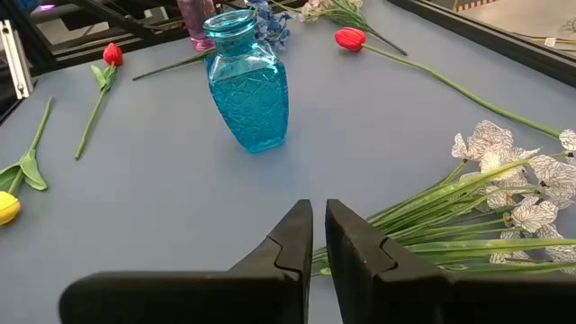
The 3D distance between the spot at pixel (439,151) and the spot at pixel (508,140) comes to 5.6 centimeters.
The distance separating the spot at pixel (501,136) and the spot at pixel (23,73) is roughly 75.6 centimeters.
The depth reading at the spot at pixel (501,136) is 21.6 centimeters.
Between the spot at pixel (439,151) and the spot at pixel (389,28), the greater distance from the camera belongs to the spot at pixel (389,28).
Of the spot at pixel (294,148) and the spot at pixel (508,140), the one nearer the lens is the spot at pixel (508,140).
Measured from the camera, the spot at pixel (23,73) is 54.1 centimeters away.
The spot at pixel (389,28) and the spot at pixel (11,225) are 57.1 centimeters apart.
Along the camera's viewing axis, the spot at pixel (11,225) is 27.6 centimeters out.
